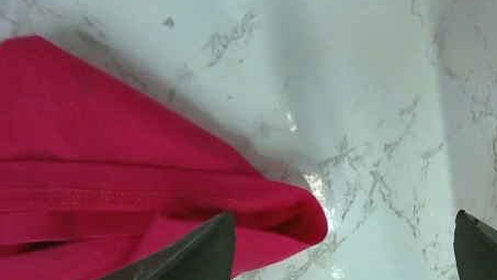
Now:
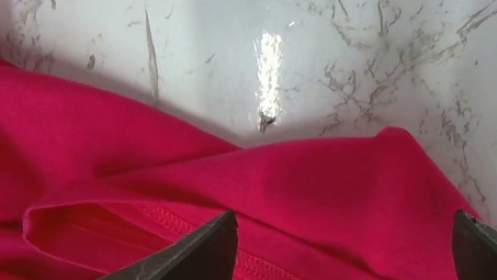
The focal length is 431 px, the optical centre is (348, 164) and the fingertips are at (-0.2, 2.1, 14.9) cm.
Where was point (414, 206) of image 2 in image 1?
[64, 91]
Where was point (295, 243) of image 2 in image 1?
out of view
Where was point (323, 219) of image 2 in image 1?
out of view
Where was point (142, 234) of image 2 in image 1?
out of view
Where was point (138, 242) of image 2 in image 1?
out of view
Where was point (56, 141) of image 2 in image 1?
out of view
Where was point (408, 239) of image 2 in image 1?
[77, 121]
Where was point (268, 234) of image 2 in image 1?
out of view
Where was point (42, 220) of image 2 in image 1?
out of view
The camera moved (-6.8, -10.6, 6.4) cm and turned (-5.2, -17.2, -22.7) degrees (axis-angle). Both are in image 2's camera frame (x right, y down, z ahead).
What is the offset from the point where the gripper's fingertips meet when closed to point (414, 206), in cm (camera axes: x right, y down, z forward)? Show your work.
Same point in image 1: (64, 91)
Lens distortion: small
Corrected for the turn = (64, 91) rotated by (5.2, 17.2, 22.7) degrees = (265, -9)
Disparity in y = -9 - 206 = -215 px
Pixels from centre = -9 - 164 = -173 px
Depth = (focal length · move down - pixels from centre · move ahead) / disparity = (431 · (-10.6) - (-173) · 6.4) / (-215) = (-4568.6 - (-1107.2)) / (-215) = -3461.4 / (-215) = 16.1 cm
Right of the camera = (x - centre x) · depth / focal length = (414 - 348) · 16.1 / 431 = 2.5 cm
Down from the camera = (y - centre y) · depth / focal length = (206 - 164) · 16.1 / 431 = 1.6 cm
From the fingertips = (right, down, depth) - fingertips = (2.5, 1.6, 16.1) - (-0.2, 2.1, 14.9) = (2.7, -0.5, 1.2) cm
If I closed now, would that point be between the fingertips? maybe
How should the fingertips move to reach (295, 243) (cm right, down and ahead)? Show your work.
Same point in image 1: out of view, so can't triangulate
Depth ≈ 17.5 cm
Right of the camera = (x - centre x) · depth / focal length = (295 - 348) · 17.5 / 431 = -2.2 cm
Down from the camera = (y - centre y) · depth / focal length = (243 - 164) · 17.5 / 431 = 3.2 cm
From the fingertips = (right, down, depth) - fingertips = (-2.2, 3.2, 17.5) - (-0.2, 2.1, 14.9) = (-2.0, 1.1, 2.6) cm
If I closed now, would that point be between the fingertips? no
